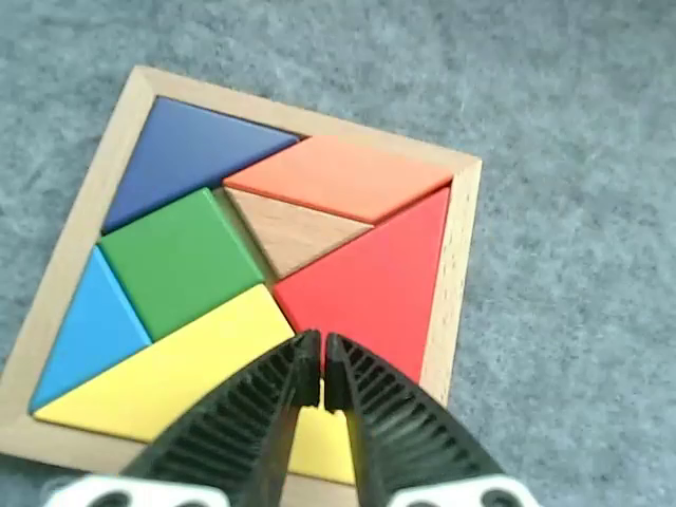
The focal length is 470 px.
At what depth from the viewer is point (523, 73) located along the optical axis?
193 millimetres

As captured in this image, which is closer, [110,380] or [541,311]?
[110,380]

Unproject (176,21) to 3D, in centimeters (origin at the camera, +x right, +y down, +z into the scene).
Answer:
(-6.3, -8.4, 17.3)

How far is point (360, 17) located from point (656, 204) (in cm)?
13.6

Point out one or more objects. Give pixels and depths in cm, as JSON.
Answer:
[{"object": "red triangle", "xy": [381, 285], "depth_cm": 14.9}, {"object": "dark blue triangle", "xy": [179, 148], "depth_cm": 15.1}, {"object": "square wooden tray", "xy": [464, 252], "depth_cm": 15.6}, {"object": "yellow triangle", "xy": [179, 370], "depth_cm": 13.2}, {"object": "light blue triangle", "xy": [90, 334], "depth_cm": 13.2}, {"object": "orange parallelogram", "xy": [338, 173], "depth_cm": 15.8}]

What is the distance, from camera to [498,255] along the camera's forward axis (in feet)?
0.55

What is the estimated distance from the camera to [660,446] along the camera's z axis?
15.9 cm

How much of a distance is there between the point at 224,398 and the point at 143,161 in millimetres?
88

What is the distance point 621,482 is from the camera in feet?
0.50

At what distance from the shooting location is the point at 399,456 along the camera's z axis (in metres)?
0.08

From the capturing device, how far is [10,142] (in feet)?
0.50

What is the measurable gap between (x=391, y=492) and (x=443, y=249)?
93 mm

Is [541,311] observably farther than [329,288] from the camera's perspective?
Yes

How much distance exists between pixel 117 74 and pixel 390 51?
9.9 cm

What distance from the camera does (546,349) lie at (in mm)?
162

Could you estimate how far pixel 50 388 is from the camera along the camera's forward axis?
12.7cm

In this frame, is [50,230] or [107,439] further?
[50,230]

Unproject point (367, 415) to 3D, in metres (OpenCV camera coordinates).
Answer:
(0.003, 0.032, 0.093)
